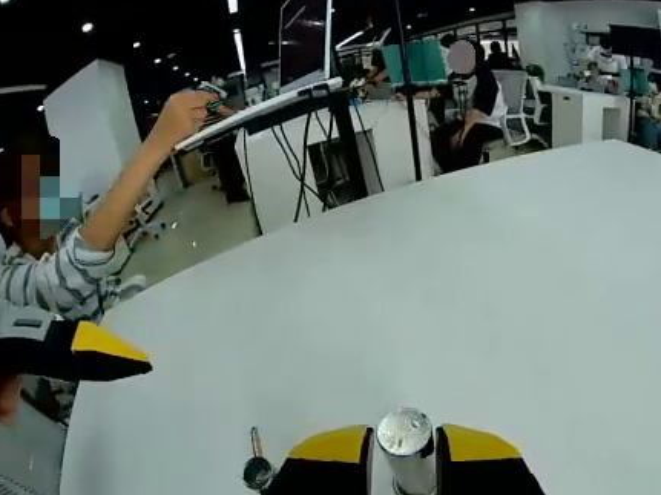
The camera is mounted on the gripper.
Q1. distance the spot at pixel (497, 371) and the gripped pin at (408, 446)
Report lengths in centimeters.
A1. 10.9 cm

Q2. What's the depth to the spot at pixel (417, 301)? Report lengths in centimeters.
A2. 24.6 cm

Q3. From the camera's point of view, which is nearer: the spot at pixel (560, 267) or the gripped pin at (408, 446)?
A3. the gripped pin at (408, 446)

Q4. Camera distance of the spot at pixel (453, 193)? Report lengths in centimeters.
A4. 41.9 cm

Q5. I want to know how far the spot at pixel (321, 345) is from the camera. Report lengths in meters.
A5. 0.231 m

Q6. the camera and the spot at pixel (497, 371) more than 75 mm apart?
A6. yes

